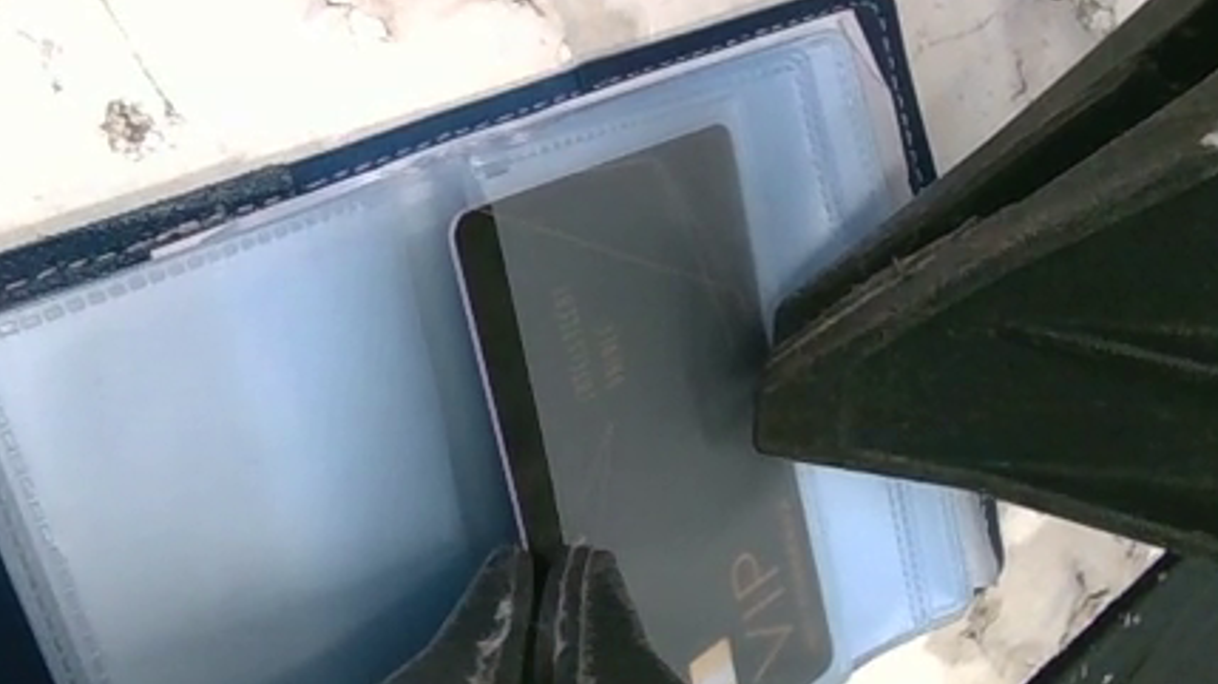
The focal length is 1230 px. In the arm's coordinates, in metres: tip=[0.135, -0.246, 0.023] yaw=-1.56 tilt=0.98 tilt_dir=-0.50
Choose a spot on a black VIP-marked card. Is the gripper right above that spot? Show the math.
Black VIP-marked card: at (606, 262)
Going straight down, the gripper lands at: (491, 559)
Offset right in the picture ≈ 0.010 m
Offset up in the picture ≈ 0.038 m
Picture right, in the arm's axes = (cos(yaw), sin(yaw)) = (cos(-1.56), sin(-1.56)) = (0.011, -1.000)
Picture up, in the arm's axes = (-sin(yaw), cos(yaw)) = (1.000, 0.011)
Move = offset right × picture right + offset up × picture up = 0.010 × (0.011, -1.000) + 0.038 × (1.000, 0.011) = (0.038, -0.010) m
Target = tip + move = (0.135, -0.246) + (0.038, -0.010) = (0.173, -0.256) m
Distance to move = √(0.038² + (-0.010)²) = 0.039 m
Lined up (within 0.02 m)? 0.039 ≥ 0.02, so no
